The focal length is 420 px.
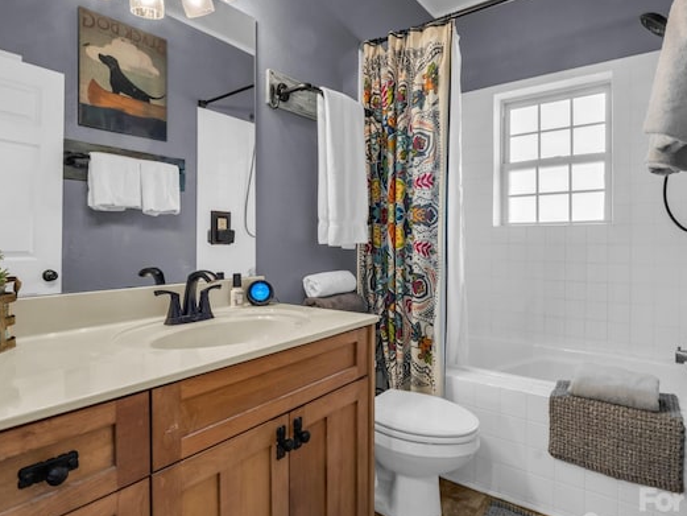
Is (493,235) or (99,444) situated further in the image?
(493,235)

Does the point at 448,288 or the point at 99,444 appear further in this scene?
the point at 448,288

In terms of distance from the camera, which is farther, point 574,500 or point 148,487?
point 574,500

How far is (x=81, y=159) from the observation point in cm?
119

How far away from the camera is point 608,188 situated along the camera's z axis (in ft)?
8.13

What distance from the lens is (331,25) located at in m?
2.07

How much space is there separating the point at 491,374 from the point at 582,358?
0.90 m

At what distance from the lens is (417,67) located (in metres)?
1.96

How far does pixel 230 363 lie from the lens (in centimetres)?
91

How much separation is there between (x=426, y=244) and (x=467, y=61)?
65.5 inches

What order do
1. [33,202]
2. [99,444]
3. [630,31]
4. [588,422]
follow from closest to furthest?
[99,444]
[33,202]
[588,422]
[630,31]

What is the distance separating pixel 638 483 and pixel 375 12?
251cm

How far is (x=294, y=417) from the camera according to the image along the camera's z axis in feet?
3.57

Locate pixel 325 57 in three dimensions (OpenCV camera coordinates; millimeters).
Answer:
(-88, -975, 2035)

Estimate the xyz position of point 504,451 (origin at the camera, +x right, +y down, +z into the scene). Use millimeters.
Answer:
(691, 830, 1816)

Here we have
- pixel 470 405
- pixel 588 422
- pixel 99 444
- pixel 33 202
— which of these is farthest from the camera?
pixel 470 405

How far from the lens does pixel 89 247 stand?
1214mm

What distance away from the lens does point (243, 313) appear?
57.7 inches

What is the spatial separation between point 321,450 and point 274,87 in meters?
1.38

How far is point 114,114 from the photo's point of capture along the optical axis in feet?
4.13

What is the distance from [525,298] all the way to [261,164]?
6.36 feet

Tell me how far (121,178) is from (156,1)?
0.57 meters

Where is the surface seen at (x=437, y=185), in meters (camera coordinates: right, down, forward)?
(0.42, -0.33, 1.89)
